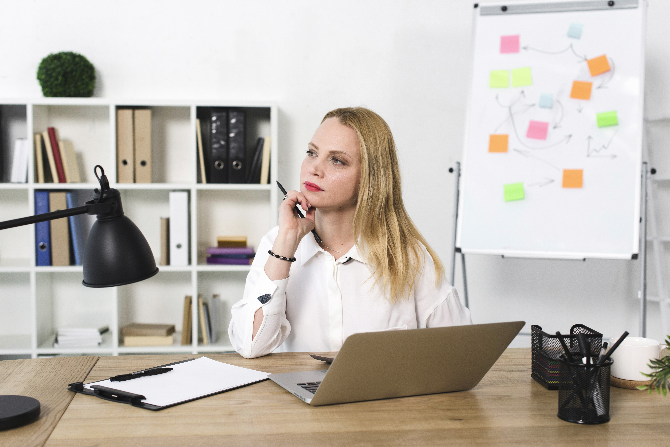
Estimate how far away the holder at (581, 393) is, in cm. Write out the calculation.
Edges: (584, 364), (584, 424)
Real span ≈ 9.9 cm
Span in pixels = 424 − 364 = 60 px
Focal length ≈ 930 px
Distance = focal length × real span / span in pixels = 930 × 9.9 / 60 = 153.4 cm
